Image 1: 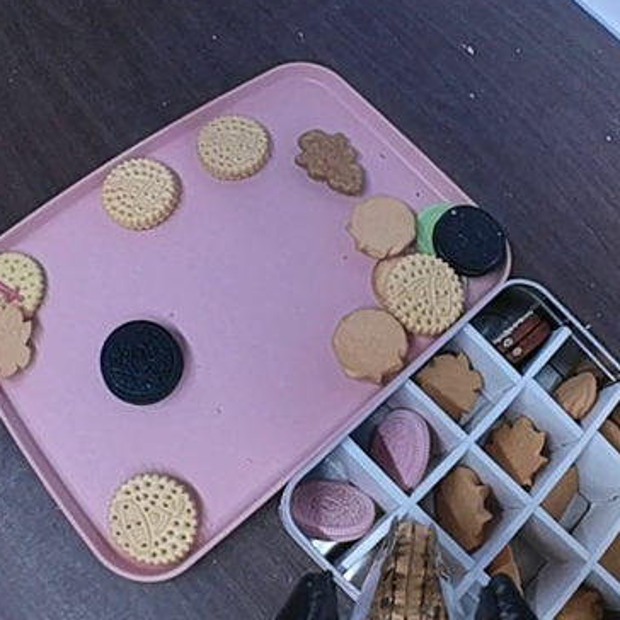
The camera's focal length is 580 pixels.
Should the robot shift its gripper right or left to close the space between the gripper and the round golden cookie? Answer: Left.
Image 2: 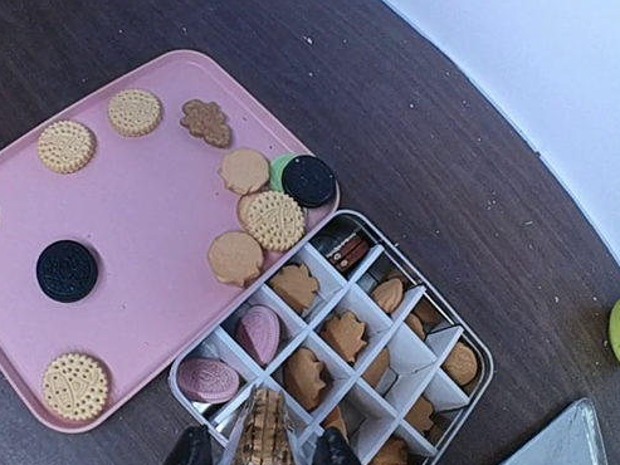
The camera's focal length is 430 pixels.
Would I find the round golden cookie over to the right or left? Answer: Left.
